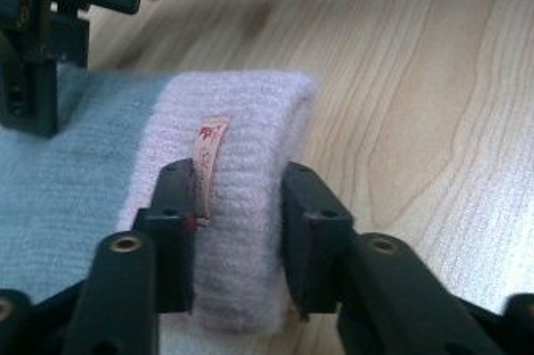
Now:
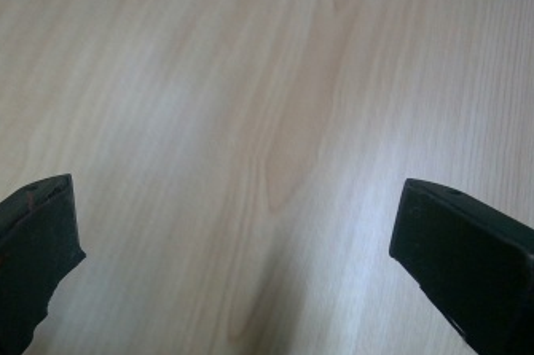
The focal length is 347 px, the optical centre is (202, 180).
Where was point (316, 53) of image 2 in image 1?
[447, 17]
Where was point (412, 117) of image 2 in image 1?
out of view
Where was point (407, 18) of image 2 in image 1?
out of view
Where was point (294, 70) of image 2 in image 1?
[412, 42]
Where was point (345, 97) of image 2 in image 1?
[500, 68]
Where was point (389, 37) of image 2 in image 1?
out of view
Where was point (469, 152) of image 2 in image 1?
out of view
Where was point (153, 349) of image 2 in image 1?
out of view
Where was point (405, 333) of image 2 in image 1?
out of view
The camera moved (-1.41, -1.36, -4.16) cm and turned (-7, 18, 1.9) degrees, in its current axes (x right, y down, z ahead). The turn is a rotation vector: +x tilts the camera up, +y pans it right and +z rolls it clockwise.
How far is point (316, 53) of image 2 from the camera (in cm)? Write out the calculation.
Match in image 1: (447, 17)
Lens distortion: small
Without the rotation = (447, 17) rotated by (7, -18, -1.9) degrees = (314, -14)
Shift in y = -14 - 53 = -67 px
Pixels from centre = -14 - 180 = -194 px
Depth = (focal length * move down - pixels from centre * move ahead) / shift = (347 * (-1.36) - (-194) * (-4.16)) / (-67) = (-471.92 - 807.04) / (-67) = -1278.96 / (-67) = 19.1 cm
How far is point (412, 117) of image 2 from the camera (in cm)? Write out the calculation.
Match in image 1: out of view, so can't triangulate
Estimated depth ~ 17.1 cm
